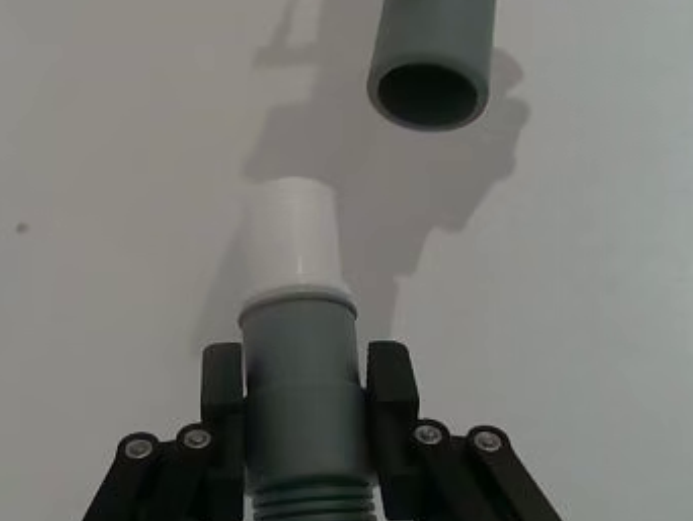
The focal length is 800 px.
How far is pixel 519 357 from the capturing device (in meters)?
0.248

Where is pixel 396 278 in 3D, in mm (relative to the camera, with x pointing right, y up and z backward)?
(16, -6, -267)

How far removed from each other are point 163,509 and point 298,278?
0.052m

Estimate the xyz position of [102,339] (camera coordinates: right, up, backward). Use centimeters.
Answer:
(-8.2, -2.7, -26.2)

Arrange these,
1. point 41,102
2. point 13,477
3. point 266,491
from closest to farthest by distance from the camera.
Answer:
point 266,491
point 13,477
point 41,102

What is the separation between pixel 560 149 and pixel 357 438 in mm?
172

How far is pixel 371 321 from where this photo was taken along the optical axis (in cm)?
26.0

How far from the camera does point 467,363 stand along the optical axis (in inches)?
9.77

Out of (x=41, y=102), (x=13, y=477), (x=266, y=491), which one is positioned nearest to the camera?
(x=266, y=491)

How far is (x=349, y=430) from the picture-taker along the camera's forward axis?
5.64 inches

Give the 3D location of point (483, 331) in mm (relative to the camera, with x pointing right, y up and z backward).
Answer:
(42, -22, -253)

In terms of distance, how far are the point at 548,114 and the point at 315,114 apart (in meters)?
0.085

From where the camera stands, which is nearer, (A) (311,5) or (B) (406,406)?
(B) (406,406)

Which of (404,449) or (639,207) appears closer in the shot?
(404,449)

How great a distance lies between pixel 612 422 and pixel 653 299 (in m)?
0.044

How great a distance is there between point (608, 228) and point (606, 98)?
5.3cm

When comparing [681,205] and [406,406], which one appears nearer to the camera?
[406,406]

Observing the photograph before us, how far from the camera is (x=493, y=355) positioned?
0.817 ft

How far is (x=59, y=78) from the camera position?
33.5 centimetres

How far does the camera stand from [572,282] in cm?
25.9

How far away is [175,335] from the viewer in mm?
261

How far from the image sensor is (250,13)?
34.1 cm

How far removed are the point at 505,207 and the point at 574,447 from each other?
3.27 inches
